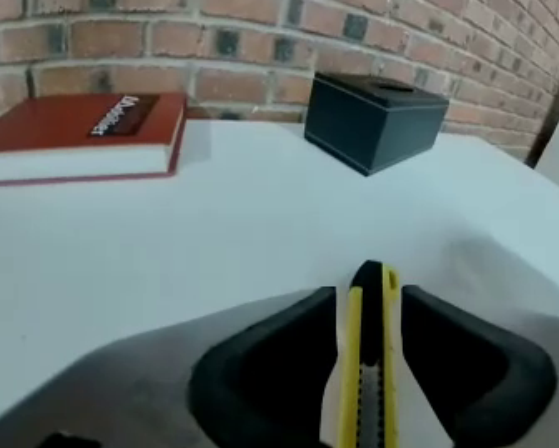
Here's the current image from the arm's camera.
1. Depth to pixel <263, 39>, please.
It's about 30.2cm away.
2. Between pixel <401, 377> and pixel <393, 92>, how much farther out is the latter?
12.3cm behind.
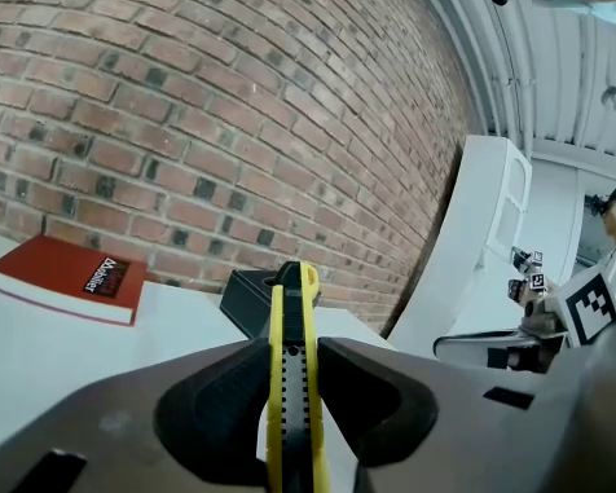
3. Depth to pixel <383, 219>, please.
It's about 74.6cm away.
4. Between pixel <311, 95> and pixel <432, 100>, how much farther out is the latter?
32.0cm behind.
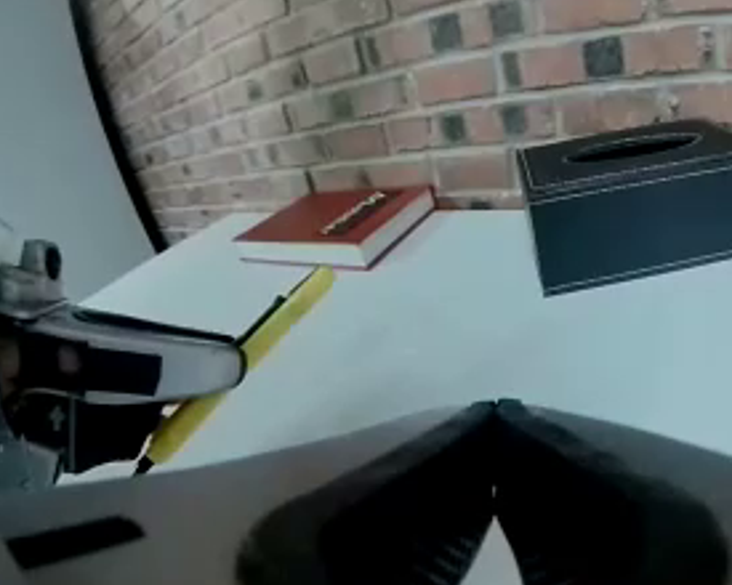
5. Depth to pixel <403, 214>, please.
It's about 48.3cm away.
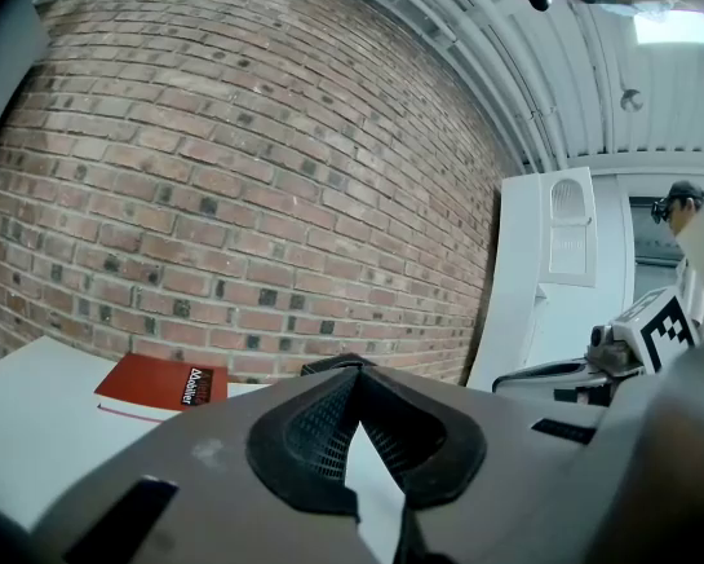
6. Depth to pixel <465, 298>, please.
It's about 93.8cm away.
